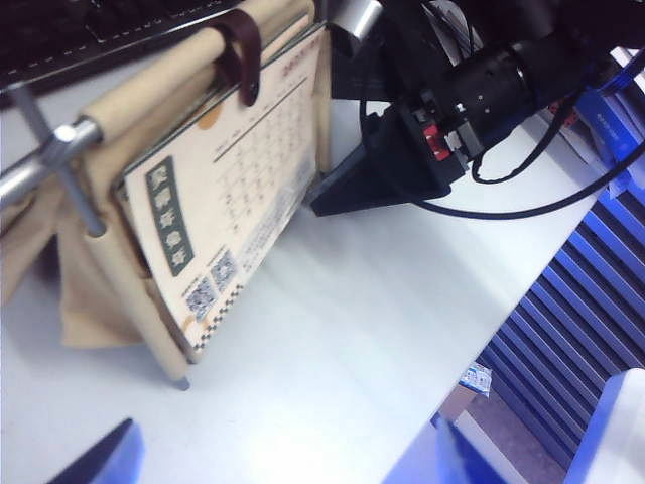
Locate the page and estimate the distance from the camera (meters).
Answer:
(232, 202), 0.229 meters

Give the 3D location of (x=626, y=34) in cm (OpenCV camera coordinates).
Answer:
(15.9, -11.3, 24.7)

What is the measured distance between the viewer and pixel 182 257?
204mm

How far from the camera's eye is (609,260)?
2.833 feet

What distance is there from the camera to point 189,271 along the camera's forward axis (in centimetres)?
21.4

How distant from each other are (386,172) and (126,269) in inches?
6.22

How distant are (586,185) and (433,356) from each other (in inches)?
12.81

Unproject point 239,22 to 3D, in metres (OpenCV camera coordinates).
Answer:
(-0.035, -0.083, 0.174)

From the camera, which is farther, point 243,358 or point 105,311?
point 243,358

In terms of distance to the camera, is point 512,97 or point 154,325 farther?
point 512,97

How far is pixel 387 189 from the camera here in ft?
0.93

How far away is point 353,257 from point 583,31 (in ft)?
0.66

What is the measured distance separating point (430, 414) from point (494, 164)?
27.7cm

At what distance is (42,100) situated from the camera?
303 mm

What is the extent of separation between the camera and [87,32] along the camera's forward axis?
31.0cm

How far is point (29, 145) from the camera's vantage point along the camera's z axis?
0.28m

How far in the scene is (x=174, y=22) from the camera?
35.1 cm

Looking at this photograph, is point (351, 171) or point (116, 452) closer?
point (116, 452)
